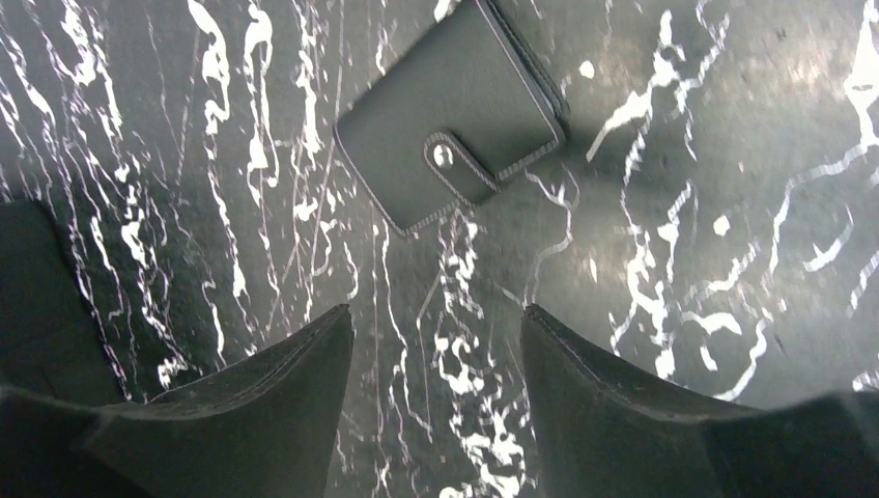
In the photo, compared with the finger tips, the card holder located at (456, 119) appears higher.
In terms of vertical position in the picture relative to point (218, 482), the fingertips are further up.
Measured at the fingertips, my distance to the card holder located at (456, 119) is 105 mm.
